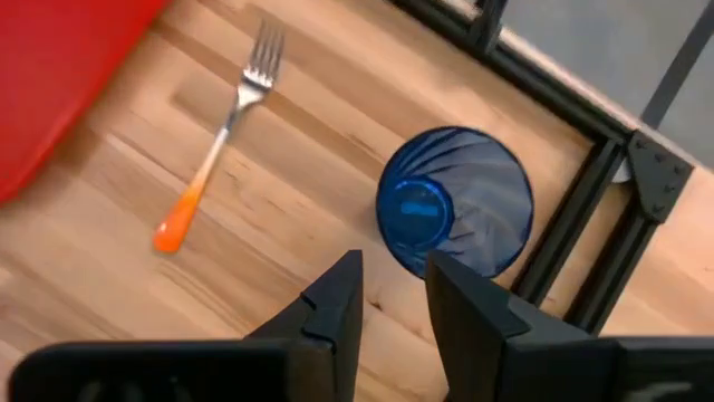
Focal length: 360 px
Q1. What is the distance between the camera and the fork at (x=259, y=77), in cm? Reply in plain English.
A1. It's about 30.9 cm away.

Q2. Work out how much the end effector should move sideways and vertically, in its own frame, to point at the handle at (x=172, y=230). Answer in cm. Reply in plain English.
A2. It's 16.8 cm left and 7.0 cm down in the gripper's frame.

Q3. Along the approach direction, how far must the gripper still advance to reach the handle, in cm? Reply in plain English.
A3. Roughly 17.1 cm ahead of the tips.

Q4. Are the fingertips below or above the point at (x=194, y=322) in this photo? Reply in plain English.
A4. In the photo, the fingertips are above the point at (x=194, y=322).

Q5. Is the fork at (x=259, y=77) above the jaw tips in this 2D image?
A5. Yes.

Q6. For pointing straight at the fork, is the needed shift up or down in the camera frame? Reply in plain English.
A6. The answer is up.

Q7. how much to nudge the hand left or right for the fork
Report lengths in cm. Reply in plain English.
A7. Best guess: 10.1 cm left.

